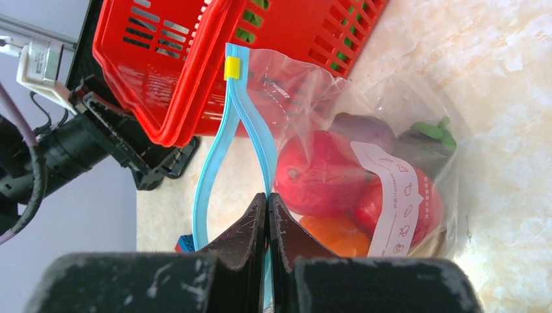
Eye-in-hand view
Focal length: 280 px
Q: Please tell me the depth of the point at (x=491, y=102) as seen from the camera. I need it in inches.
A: 11.2 inches
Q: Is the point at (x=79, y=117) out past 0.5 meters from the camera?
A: no
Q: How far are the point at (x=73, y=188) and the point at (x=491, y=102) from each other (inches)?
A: 36.8 inches
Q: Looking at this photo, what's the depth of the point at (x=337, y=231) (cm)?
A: 22.4 centimeters
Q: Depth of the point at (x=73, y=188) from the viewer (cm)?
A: 77.5 centimeters
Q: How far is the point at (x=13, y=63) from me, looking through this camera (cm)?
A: 74.7 centimeters
